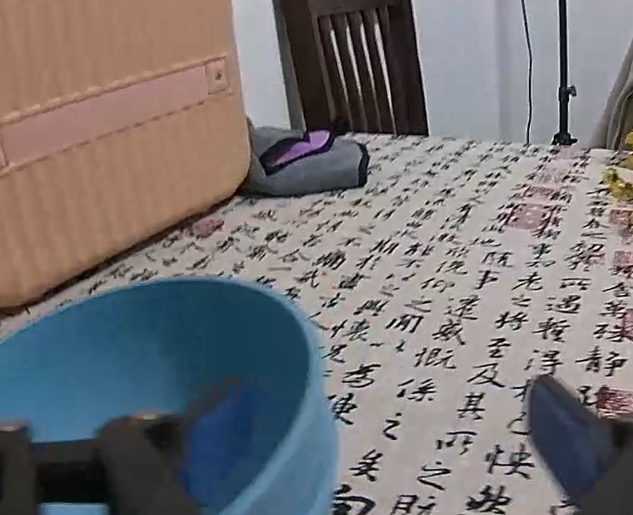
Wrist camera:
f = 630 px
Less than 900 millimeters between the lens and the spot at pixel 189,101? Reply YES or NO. YES
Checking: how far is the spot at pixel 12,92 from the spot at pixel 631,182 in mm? 554
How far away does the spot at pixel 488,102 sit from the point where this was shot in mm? 1872
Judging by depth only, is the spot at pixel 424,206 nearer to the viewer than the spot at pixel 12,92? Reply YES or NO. NO
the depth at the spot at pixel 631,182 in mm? 567
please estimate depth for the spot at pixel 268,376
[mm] 219
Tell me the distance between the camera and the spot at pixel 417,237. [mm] 508
